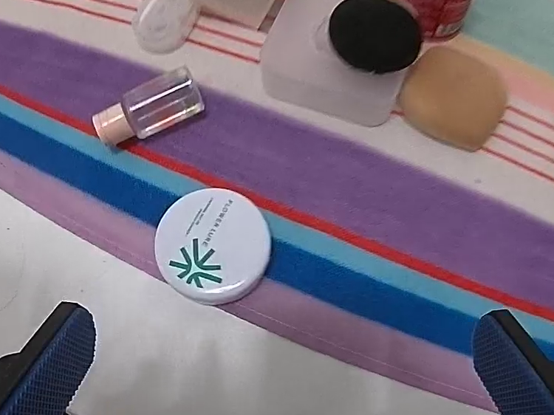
Split the photo with one vertical cut so the round white compact and the tan sponge land in different parts: is the round white compact in the right or left part? -> left
If the robot pushed the tan sponge sideways toward the round white compact, would it push to the left or right, as seen by the camera? -> left
If you read the image row by row starting at the bottom edge, which of the round white compact or the black round puff comes up first? -> the round white compact
Would the black round puff be on the right or left hand side of a person facing the camera head-on? -> left
